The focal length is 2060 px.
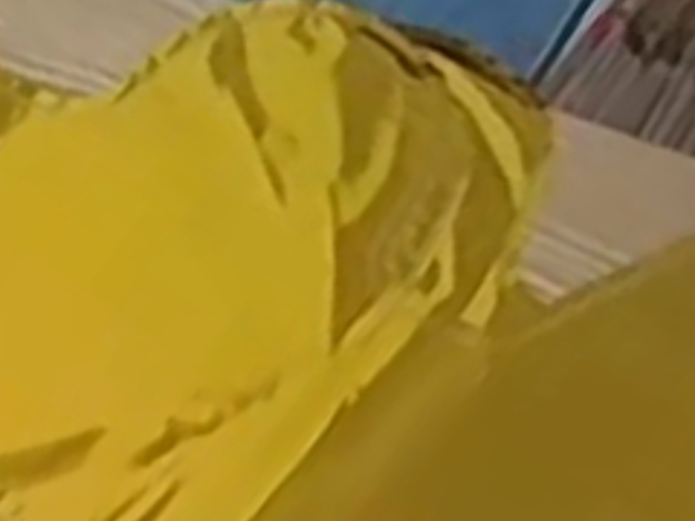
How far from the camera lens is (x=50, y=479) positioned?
1.737ft

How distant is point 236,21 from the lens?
62.5cm

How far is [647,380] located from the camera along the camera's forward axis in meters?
0.515

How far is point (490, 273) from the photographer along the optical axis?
1.865 feet

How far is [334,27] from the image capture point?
0.626m

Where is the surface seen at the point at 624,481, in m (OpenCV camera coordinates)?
(0.068, 0.055, 0.505)

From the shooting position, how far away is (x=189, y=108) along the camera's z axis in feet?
1.969

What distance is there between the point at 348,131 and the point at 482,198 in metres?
0.046

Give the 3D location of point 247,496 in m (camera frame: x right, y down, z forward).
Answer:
(-0.025, 0.060, 0.520)

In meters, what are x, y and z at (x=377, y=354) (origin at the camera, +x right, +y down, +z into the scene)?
(0.008, 0.025, 0.551)

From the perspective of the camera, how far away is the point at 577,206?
58.0 centimetres

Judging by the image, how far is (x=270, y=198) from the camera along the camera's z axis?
0.580 m

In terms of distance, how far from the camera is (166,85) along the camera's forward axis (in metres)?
0.609
